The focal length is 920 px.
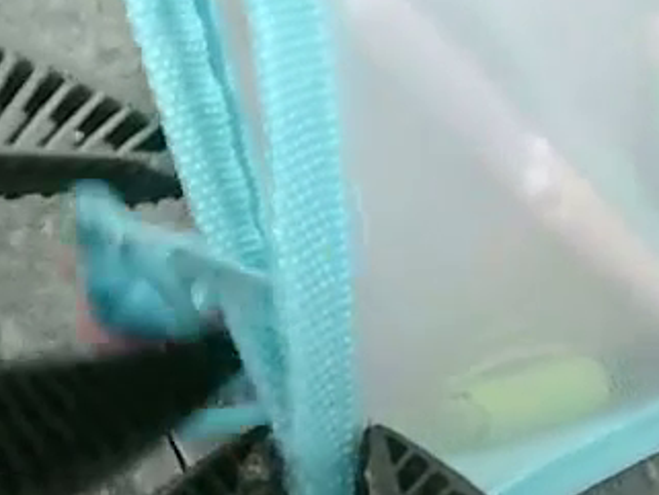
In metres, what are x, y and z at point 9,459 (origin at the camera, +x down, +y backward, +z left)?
(0.028, -0.125, 0.043)

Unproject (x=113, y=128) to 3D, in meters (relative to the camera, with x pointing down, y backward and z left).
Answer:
(-0.019, -0.157, 0.035)

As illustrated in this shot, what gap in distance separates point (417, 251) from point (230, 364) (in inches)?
2.98

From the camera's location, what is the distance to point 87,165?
151 millimetres

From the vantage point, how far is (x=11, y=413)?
0.128m

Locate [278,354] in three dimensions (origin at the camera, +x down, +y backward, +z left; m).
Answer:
(0.016, -0.136, 0.008)

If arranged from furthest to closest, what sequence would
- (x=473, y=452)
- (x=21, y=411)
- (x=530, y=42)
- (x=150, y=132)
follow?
1. (x=530, y=42)
2. (x=473, y=452)
3. (x=150, y=132)
4. (x=21, y=411)

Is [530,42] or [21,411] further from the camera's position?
[530,42]

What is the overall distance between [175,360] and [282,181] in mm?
41

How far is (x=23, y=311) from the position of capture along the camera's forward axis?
242 mm

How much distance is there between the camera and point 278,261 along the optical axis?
13.2 centimetres

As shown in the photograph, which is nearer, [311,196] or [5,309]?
[311,196]

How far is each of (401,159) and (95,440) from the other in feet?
0.382

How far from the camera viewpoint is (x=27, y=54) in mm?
150

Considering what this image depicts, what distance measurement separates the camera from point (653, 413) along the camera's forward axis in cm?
24.6

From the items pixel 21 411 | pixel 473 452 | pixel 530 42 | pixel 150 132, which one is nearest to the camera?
pixel 21 411

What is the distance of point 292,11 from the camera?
127 millimetres

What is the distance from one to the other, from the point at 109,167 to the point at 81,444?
4.6cm

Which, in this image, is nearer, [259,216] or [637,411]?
[259,216]

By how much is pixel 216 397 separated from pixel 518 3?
0.150 m

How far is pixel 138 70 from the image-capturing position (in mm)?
262

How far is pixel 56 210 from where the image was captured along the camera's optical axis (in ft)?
0.820
